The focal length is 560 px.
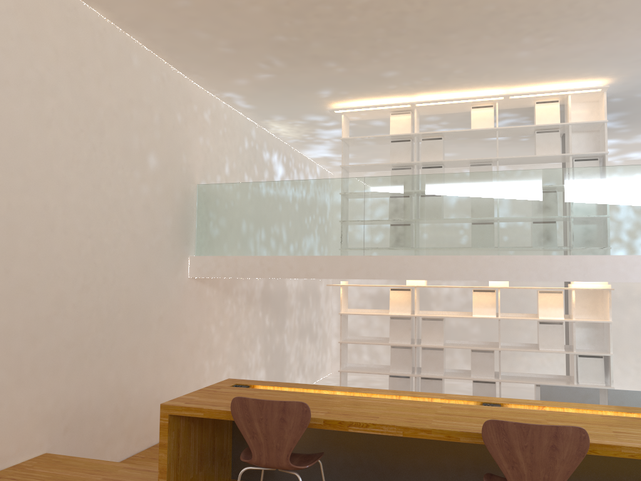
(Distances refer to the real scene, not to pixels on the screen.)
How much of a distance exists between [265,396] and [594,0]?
3.73 metres

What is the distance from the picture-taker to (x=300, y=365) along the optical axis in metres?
9.05

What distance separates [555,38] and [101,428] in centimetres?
497

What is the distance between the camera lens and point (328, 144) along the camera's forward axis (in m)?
8.58

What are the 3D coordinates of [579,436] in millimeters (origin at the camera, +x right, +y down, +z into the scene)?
(975, 737, 2091)

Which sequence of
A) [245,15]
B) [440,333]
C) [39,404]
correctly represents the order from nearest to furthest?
1. [39,404]
2. [245,15]
3. [440,333]

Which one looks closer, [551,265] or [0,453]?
[0,453]

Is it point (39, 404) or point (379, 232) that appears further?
point (379, 232)

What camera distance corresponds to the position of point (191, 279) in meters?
5.80

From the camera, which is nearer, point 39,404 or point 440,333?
point 39,404

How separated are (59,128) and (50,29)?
699mm

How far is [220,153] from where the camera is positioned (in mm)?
6442

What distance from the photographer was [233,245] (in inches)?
226

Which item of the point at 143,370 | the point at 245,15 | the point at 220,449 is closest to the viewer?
the point at 220,449

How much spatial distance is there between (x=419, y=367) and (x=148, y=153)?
379 centimetres

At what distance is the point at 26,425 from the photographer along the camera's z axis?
3.75m

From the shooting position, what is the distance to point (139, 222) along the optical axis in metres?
4.96

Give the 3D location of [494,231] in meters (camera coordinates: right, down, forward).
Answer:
(1.56, -0.08, 4.98)

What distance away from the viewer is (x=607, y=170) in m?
4.75

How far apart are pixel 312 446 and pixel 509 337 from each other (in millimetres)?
7359

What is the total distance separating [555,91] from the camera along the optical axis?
5.80m

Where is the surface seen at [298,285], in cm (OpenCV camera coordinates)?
(-36, 72, 897)

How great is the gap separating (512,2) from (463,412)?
317 centimetres
